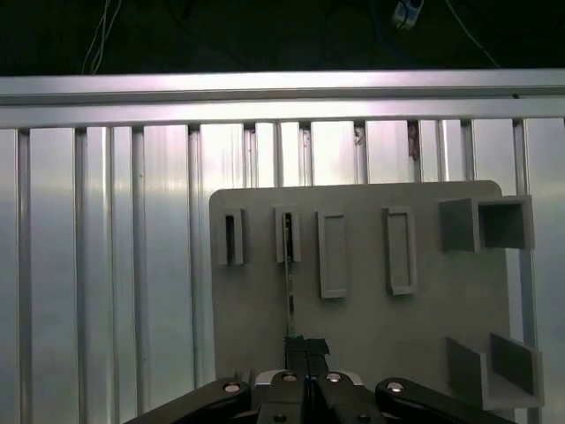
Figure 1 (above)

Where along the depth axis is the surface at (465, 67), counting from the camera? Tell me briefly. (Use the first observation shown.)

I'd say 112.4cm.

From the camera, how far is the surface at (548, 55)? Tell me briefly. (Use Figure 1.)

The camera is 114.2cm from the surface at (548, 55).

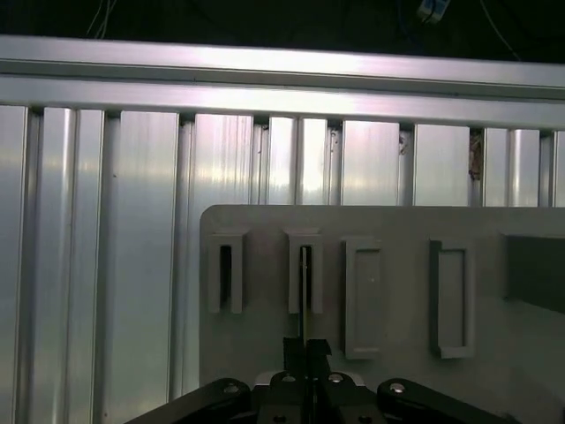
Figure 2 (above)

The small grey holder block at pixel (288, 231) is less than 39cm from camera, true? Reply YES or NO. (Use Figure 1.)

YES

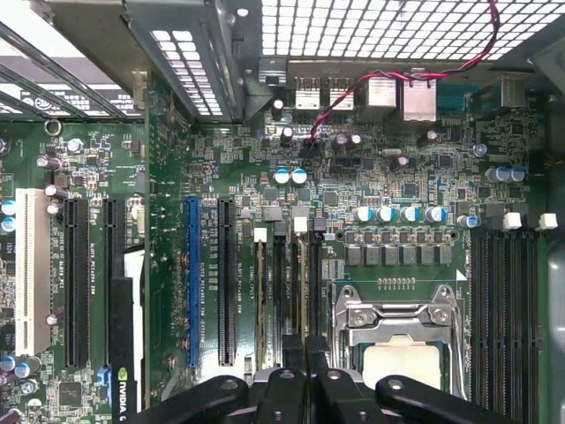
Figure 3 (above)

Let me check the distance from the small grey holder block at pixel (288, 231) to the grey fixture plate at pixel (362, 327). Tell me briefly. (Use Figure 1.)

My estimate is 8.6cm.

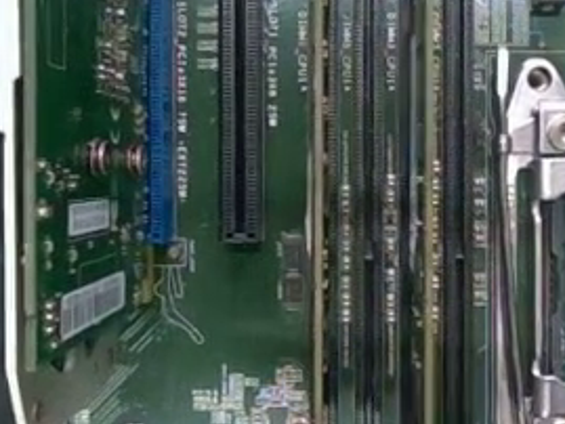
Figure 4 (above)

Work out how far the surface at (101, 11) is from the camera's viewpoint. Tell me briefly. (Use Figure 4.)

The camera is 15.2cm from the surface at (101, 11).

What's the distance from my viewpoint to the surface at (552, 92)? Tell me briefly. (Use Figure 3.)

The surface at (552, 92) sits about 19.8cm away.

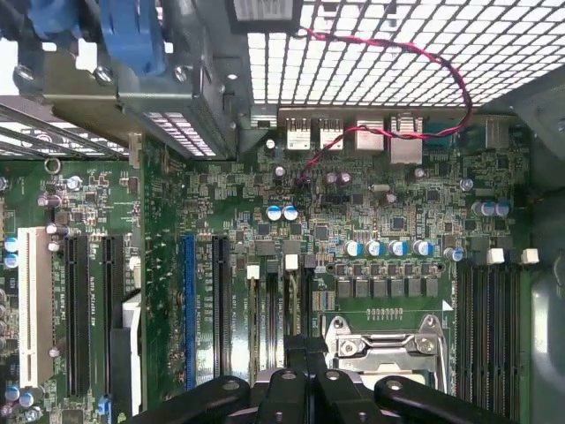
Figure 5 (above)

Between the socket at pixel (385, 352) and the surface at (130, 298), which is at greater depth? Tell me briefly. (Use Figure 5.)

The socket at pixel (385, 352) sits farther back.

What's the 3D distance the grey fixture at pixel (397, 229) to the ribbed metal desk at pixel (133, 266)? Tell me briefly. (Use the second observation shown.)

Roughly 14.0cm in a straight line.

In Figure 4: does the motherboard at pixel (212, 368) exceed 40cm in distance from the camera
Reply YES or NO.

NO

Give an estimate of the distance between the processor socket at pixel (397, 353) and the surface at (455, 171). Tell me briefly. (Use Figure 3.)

My estimate is 10.9cm.

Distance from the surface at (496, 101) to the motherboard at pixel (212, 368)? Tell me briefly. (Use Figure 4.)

Around 8.9cm.

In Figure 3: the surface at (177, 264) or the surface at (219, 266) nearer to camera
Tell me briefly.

the surface at (177, 264)

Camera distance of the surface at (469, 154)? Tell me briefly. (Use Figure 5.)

That's 20.3cm.

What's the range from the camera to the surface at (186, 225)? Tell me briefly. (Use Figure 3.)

Approximately 17.7cm.

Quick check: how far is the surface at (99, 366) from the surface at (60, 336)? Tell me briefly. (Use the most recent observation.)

About 2.8cm apart.

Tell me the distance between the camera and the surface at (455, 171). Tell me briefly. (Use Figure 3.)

The surface at (455, 171) sits about 20.2cm away.

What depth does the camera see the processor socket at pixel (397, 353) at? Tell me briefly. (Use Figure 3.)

Looks like 19.2cm.

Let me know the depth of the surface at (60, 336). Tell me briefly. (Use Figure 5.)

Approximately 19.9cm.

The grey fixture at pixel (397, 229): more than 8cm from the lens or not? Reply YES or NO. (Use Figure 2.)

YES

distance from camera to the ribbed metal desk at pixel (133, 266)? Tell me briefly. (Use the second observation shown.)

About 18.6cm.

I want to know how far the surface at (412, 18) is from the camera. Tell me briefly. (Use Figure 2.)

It's about 104.3cm away.

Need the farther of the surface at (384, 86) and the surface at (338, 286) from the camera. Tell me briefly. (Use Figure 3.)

I think the surface at (338, 286).

